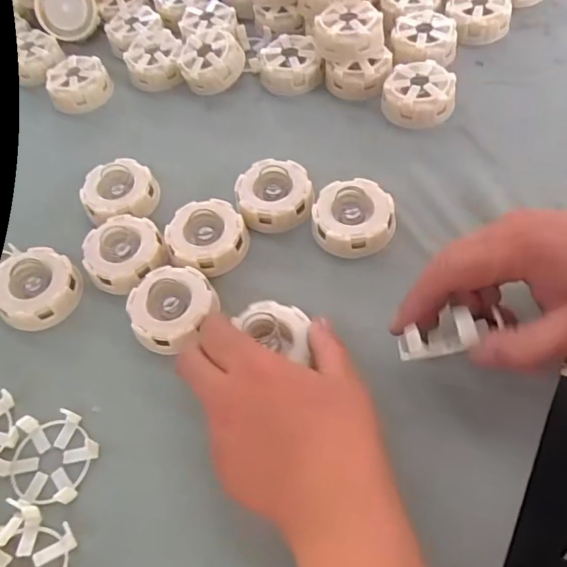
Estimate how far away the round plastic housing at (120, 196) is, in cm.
43.0
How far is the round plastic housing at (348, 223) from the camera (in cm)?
39.0
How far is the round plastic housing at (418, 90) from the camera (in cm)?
45.2
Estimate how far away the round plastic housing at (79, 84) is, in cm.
51.5
